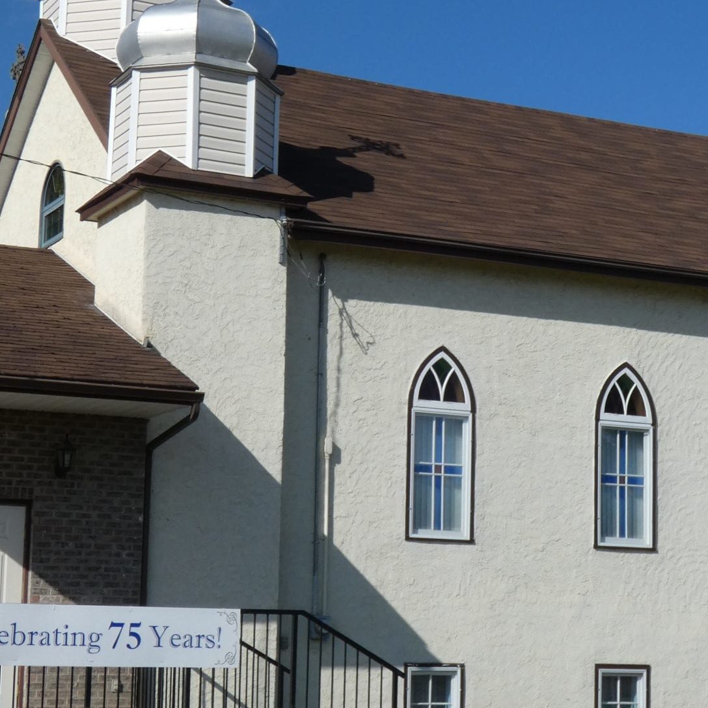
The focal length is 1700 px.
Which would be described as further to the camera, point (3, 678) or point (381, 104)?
point (381, 104)

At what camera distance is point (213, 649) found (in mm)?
12364

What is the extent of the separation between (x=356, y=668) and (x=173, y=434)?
116 inches

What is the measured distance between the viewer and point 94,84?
19.0 m

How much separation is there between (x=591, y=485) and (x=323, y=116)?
17.7 feet

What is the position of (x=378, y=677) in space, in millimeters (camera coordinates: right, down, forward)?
(236, 3108, 16405)

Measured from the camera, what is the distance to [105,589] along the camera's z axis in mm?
15316

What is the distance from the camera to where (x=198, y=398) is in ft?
48.0

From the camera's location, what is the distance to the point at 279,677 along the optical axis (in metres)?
13.7

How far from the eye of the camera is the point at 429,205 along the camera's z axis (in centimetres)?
1800

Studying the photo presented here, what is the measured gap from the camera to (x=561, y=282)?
18000 millimetres

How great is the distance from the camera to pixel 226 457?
15.9 meters

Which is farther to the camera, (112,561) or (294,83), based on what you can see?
(294,83)

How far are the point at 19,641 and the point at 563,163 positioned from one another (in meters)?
11.0

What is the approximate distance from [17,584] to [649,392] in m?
7.06

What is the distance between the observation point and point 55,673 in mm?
14991

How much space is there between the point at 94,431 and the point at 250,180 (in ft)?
9.58

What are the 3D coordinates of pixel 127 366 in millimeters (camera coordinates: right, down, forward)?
(-1952, 103, 14850)

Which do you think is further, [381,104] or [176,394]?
[381,104]

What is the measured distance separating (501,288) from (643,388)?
1.99 m

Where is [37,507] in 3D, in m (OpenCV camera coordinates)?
(-2.78, 1.35, 15.15)
